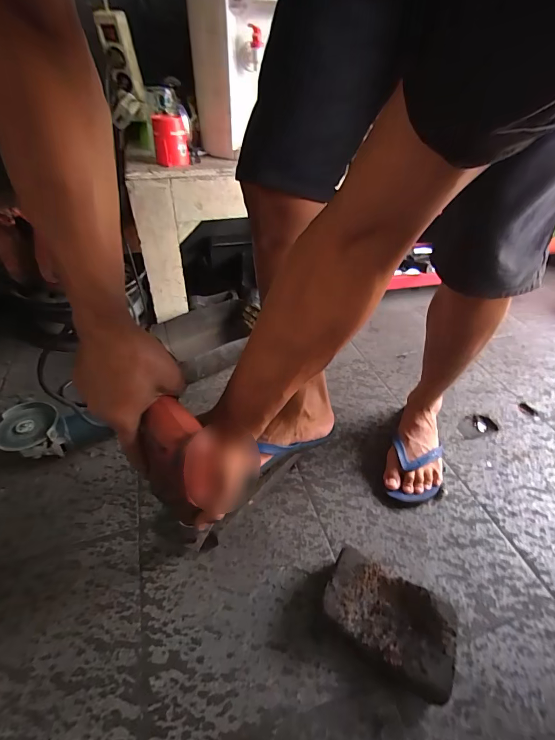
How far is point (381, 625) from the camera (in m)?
0.46
